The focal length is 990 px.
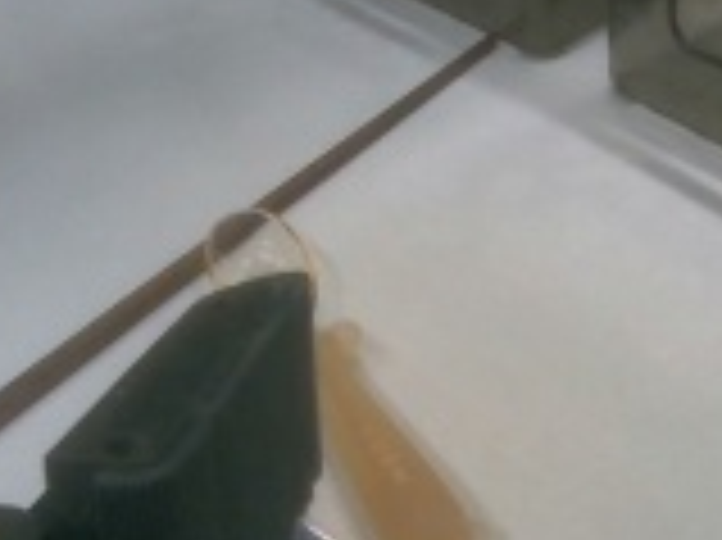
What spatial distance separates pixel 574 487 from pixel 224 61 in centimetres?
24.1

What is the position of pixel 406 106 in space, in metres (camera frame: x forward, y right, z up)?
(0.351, 0.017, 0.058)

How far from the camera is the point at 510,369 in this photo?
25.0cm

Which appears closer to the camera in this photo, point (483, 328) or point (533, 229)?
point (483, 328)

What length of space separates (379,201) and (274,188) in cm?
3.7

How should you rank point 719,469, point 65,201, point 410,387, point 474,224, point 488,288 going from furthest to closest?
point 65,201, point 474,224, point 488,288, point 410,387, point 719,469

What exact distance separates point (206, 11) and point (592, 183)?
0.672 ft

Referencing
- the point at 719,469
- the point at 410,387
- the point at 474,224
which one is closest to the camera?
the point at 719,469

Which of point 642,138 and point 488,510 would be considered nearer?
point 488,510

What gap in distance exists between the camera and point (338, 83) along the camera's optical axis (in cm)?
37.1

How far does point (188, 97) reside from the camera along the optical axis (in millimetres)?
381

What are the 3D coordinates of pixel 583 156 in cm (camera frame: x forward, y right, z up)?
(31.2, 7.2, 3.7)

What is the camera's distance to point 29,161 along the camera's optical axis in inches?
14.45

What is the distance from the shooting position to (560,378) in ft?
0.800

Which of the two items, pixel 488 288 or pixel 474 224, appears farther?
pixel 474 224

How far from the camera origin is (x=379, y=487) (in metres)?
0.215

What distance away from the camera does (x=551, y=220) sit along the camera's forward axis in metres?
0.290

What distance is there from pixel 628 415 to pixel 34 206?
0.210m

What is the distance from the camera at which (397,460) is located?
0.219 metres

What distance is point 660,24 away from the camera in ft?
0.965

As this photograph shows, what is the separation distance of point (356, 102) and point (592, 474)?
0.602ft

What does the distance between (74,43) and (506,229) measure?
22.3 cm

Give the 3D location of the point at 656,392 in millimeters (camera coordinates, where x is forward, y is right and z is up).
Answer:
(235, 73, -30)
